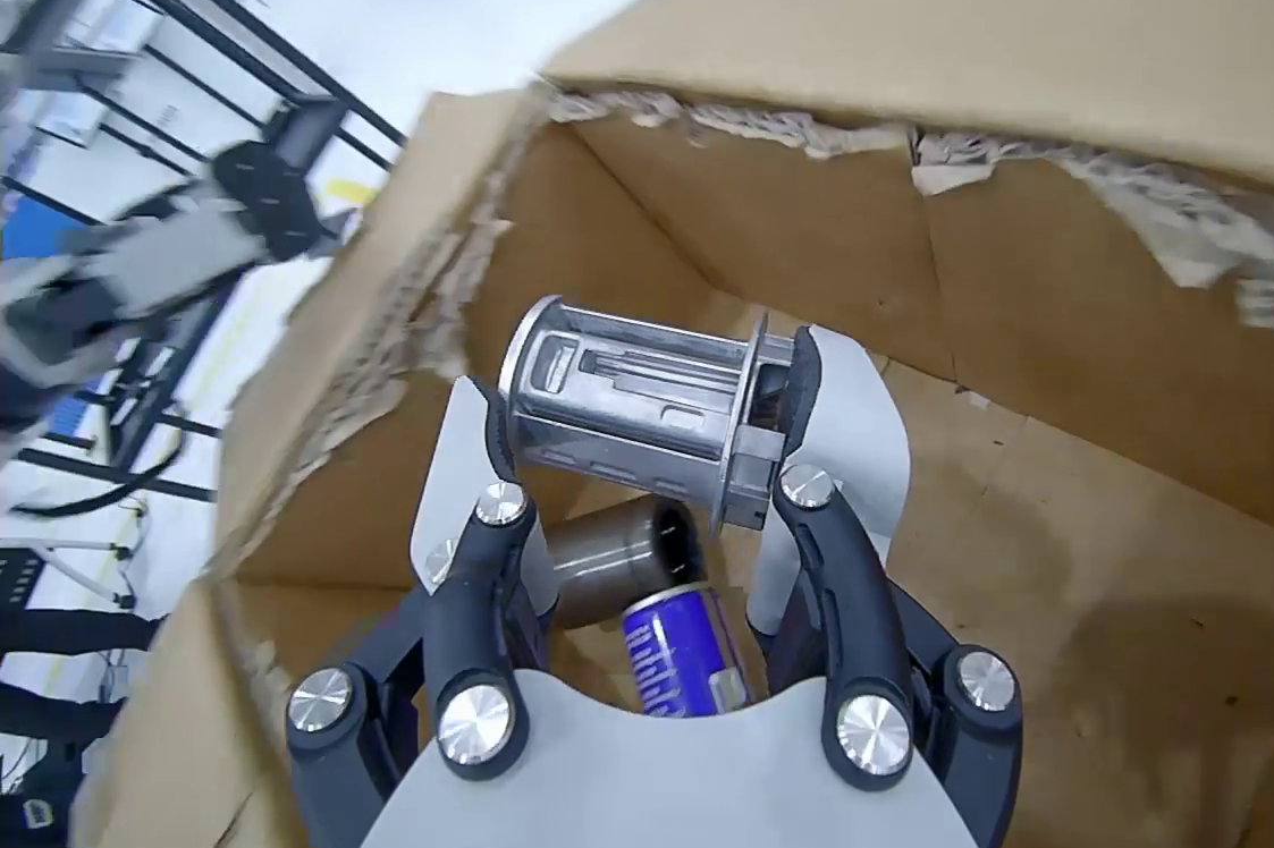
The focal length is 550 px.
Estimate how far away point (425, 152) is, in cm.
24.4
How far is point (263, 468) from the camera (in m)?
0.21
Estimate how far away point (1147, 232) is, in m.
0.10
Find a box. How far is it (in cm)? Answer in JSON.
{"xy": [1106, 157], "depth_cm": 9.6}
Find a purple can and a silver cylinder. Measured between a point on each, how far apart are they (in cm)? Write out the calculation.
Purple can: at (677, 643), depth ≈ 21.5 cm
Silver cylinder: at (617, 556), depth ≈ 23.9 cm
Gap across the image ≈ 3.8 cm
Depth gap = 23.9 − 21.5 = 2.4 cm
Total distance = √(gap across the image² + depth gap²) = √(3.8² + 2.4²) = 4.5 cm
